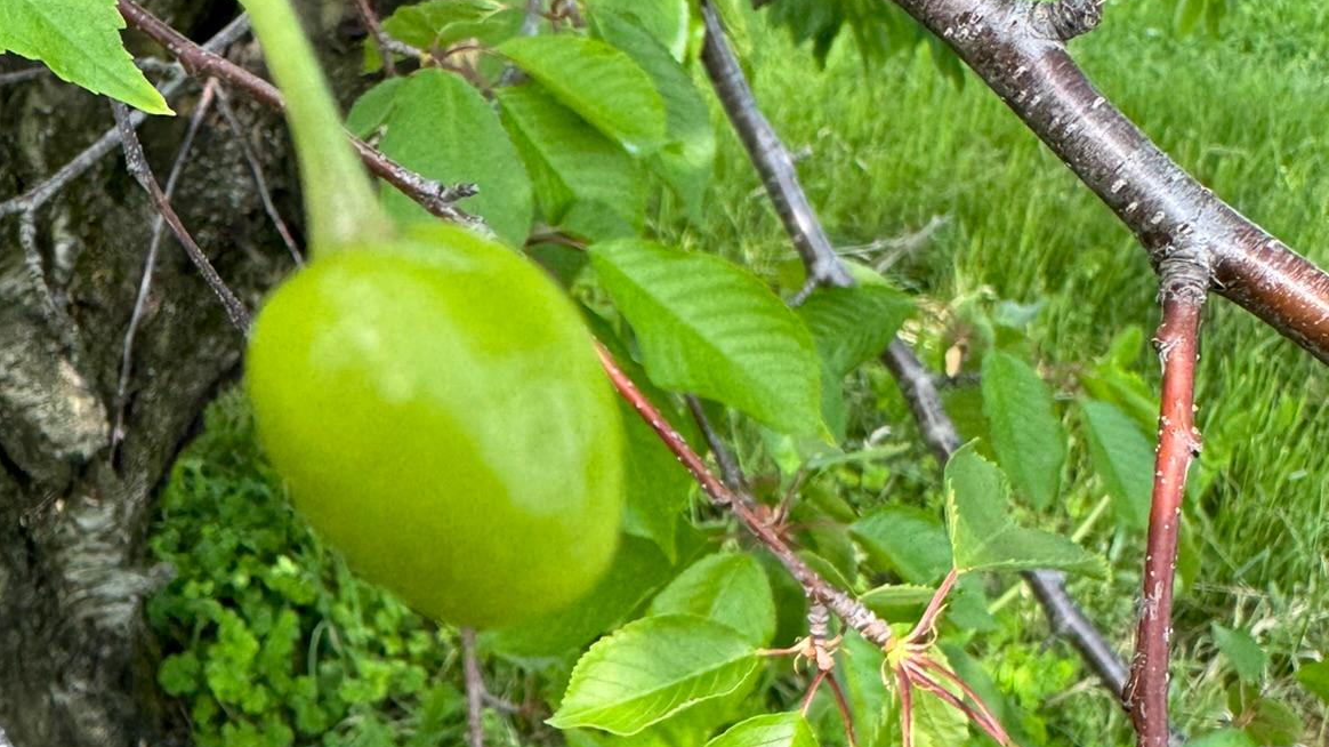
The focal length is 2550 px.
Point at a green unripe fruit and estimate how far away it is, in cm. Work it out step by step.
Position in the image: (443, 420)
Edges: (317, 257), (579, 594)
Span in pixels = sqrt((579 - 317)^2 + (594 - 257)^2) = 427 px
True span ≈ 1.5 cm
Distance = focal length * true span / span in pixels = 2550 * 1.5 / 427 = 9.0 cm
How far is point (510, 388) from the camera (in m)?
0.093
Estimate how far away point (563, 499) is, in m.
0.094
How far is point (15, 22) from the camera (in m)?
0.141
